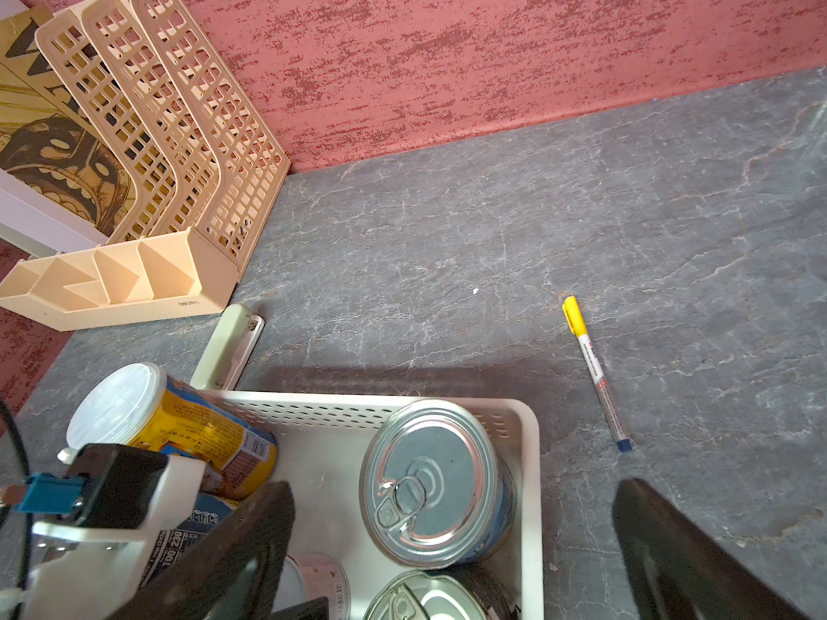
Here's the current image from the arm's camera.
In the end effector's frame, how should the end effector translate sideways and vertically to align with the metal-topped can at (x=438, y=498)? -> 6 mm to the left / 95 mm down
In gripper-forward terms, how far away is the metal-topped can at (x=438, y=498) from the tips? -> approximately 71 mm
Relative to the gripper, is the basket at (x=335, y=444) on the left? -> yes
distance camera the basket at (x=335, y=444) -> approximately 347 mm
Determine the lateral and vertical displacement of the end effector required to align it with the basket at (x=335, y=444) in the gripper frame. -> 115 mm to the left / 184 mm down
